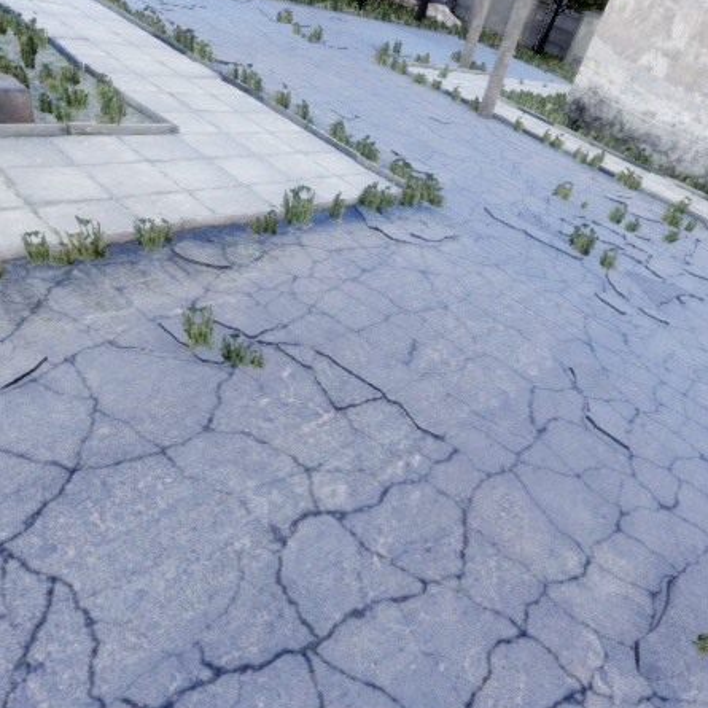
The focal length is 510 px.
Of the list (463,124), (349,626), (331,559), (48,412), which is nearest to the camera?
(349,626)

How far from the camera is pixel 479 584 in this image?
12.3ft

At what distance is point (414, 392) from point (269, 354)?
1.56 meters

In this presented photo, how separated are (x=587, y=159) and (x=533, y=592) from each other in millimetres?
15487

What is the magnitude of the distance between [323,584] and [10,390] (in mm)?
2976

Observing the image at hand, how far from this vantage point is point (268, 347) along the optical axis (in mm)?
5483

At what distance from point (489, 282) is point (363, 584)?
5471 mm

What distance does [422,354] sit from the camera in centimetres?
598

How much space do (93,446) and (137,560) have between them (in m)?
1.08

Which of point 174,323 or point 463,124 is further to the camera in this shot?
point 463,124

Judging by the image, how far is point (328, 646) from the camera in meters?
3.22

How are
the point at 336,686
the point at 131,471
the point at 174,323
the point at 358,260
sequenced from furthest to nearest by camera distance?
the point at 358,260, the point at 174,323, the point at 131,471, the point at 336,686

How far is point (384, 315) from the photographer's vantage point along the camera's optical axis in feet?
21.1

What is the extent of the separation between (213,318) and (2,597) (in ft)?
10.2

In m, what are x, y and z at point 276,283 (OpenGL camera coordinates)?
(-0.92, 0.83, -6.48)

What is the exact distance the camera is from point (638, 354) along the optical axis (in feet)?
23.4

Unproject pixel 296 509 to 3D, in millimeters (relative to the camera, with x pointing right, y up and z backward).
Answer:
(-433, -1237, -3987)

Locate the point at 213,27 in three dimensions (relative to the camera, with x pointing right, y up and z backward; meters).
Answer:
(-4.16, 9.92, -17.01)

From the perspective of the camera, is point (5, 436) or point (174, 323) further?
point (174, 323)

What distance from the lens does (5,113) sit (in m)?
7.82

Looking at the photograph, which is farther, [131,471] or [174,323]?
[174,323]

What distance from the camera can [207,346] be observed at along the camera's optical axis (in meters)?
5.19

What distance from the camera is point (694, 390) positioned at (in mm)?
6678
